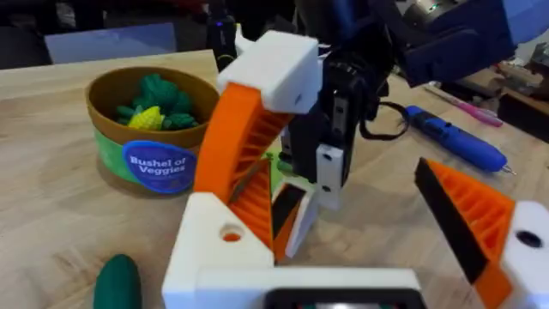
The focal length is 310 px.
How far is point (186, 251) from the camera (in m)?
0.104
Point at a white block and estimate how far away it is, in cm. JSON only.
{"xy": [266, 69], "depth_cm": 13.6}
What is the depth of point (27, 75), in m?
0.480
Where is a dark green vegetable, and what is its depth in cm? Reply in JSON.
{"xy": [116, 283], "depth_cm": 23.9}
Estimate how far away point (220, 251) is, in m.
0.103
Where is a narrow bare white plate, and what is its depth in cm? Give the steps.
Position in the image: (330, 166)
Edge pixels: (317, 176), (341, 177)
Apparent size = √((341 - 317)² + (177 - 176)²) = 24 px
Physical size ≈ 2.0 cm
Depth = focal length · physical size / apparent size = 310 · 2.0 / 24 = 25.8 cm
